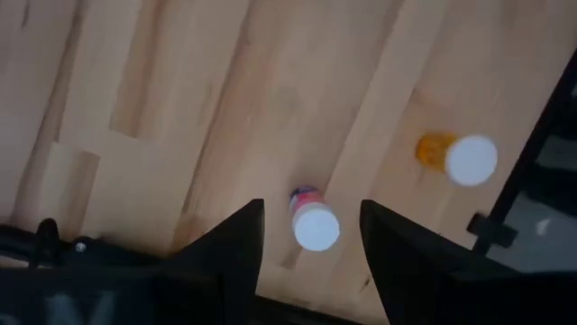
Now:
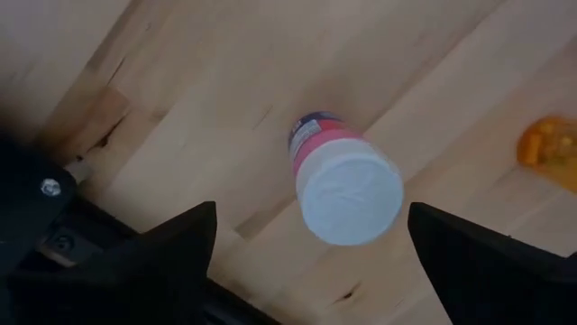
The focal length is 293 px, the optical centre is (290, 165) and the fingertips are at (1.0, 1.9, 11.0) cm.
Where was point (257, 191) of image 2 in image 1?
[284, 239]
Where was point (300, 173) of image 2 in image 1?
[294, 224]
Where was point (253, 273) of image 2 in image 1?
[303, 289]
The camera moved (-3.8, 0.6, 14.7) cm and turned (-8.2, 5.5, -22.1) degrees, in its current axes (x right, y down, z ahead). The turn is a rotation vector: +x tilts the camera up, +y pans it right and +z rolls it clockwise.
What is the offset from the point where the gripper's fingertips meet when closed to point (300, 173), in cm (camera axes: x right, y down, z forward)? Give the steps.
In image 1: (294, 224)
Lens distortion: small
Without the rotation = (294, 224) rotated by (8.2, -5.5, 22.1) degrees = (252, 174)
Shift in x = 252 - 300 = -48 px
Pixels from centre = 252 - 290 = -38 px
Depth = (focal length * move right - pixels from centre * move ahead) / shift = (293 * (-3.8) - (-38) * 14.7) / (-48) = (-1113.4 - (-558.6)) / (-48) = -554.8 / (-48) = 11.6 cm
Right of the camera = (x - centre x) * depth / focal length = (300 - 290) * 11.6 / 293 = 0.4 cm
Down from the camera = (y - centre y) * depth / focal length = (173 - 165) * 11.6 / 293 = 0.3 cm
Offset = (right, down, depth) - fingertips = (0.4, 0.3, 11.6) - (1.0, 1.9, 11.0) = (-0.6, -1.6, 0.6) cm
Would closing now pinch that exact spot? maybe
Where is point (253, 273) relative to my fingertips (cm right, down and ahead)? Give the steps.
In image 1: (303, 289)
Lens distortion: small
Without the rotation = (303, 289) rotated by (8.2, -5.5, 22.1) degrees = (238, 234)
Shift in y = 234 - 273 = -39 px
Pixels from centre = 234 - 165 = 69 px
Depth = (focal length * move down - pixels from centre * move ahead) / shift = (293 * 0.6 - 69 * 14.7) / (-39) = (175.8 - 1014.3) / (-39) = -838.5 / (-39) = 21.5 cm
Right of the camera = (x - centre x) * depth / focal length = (253 - 290) * 21.5 / 293 = -2.7 cm
Down from the camera = (y - centre y) * depth / focal length = (273 - 165) * 21.5 / 293 = 7.9 cm
Offset = (right, down, depth) - fingertips = (-2.7, 7.9, 21.5) - (1.0, 1.9, 11.0) = (-3.7, 6.0, 10.5) cm
Would closing now pinch that exact spot? no
